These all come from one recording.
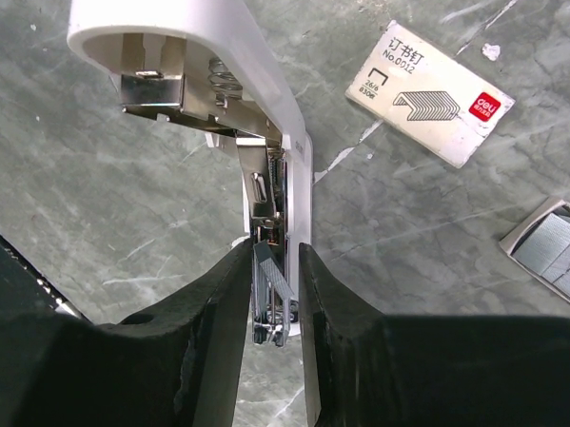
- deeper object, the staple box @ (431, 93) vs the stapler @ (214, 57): the staple box
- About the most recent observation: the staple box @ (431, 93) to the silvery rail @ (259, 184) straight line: 72 mm
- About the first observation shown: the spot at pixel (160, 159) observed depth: 188 mm
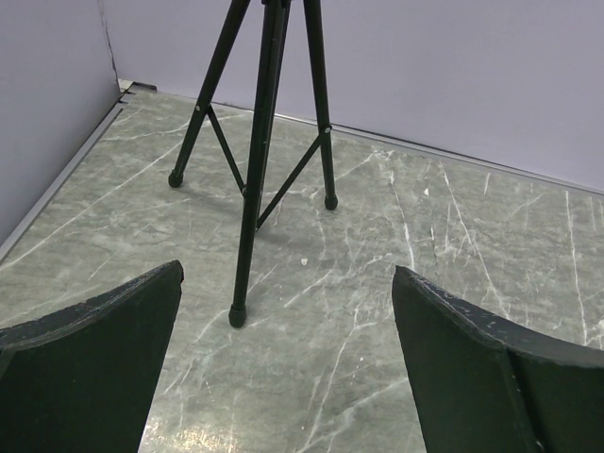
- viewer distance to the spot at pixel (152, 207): 477 mm
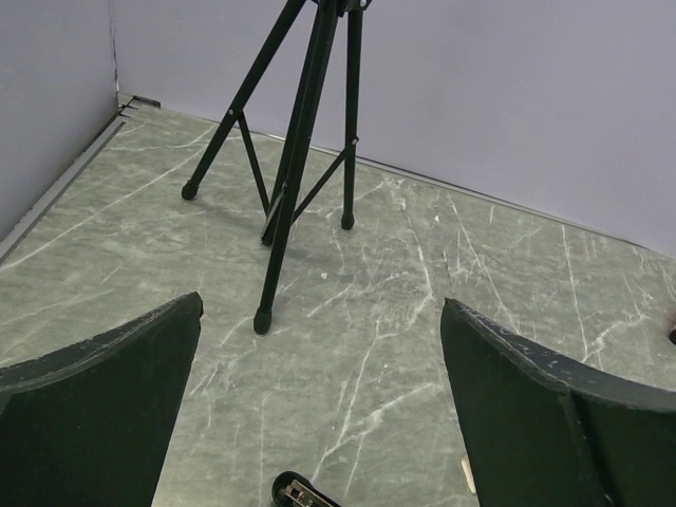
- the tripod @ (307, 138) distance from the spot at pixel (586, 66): 518 mm
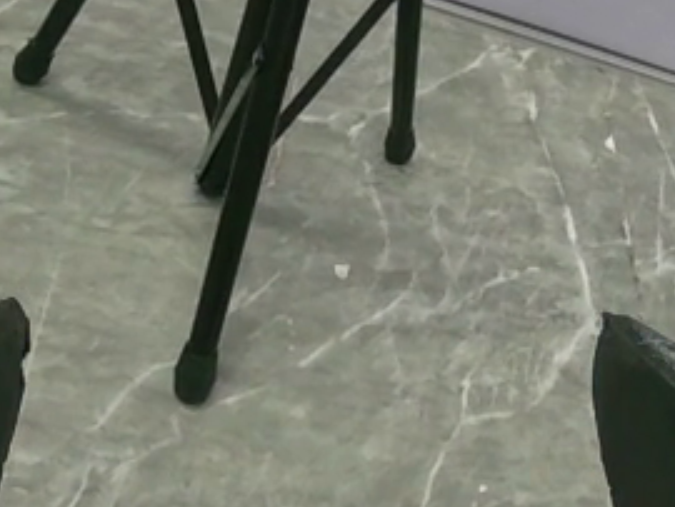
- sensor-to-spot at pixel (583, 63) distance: 729 mm
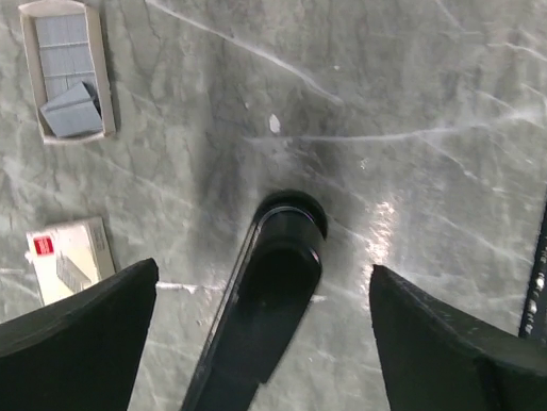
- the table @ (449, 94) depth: 193 mm
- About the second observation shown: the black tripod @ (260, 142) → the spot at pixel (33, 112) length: 353 mm
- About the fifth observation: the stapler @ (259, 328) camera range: 155 mm
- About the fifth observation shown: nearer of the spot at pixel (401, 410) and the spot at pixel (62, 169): the spot at pixel (401, 410)
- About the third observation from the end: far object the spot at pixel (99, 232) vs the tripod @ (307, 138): the spot at pixel (99, 232)
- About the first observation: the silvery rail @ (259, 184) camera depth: 137 mm
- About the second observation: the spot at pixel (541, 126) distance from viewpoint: 620 mm
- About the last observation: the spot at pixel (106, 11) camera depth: 193 mm
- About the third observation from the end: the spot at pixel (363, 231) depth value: 599 mm
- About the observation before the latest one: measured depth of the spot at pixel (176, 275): 487 mm
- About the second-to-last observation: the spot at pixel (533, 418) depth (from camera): 493 mm
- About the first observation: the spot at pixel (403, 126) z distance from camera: 143 mm
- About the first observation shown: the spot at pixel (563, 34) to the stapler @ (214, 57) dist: 142 mm
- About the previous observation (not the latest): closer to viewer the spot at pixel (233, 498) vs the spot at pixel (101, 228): the spot at pixel (233, 498)
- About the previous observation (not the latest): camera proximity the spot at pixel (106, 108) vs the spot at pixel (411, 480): the spot at pixel (411, 480)
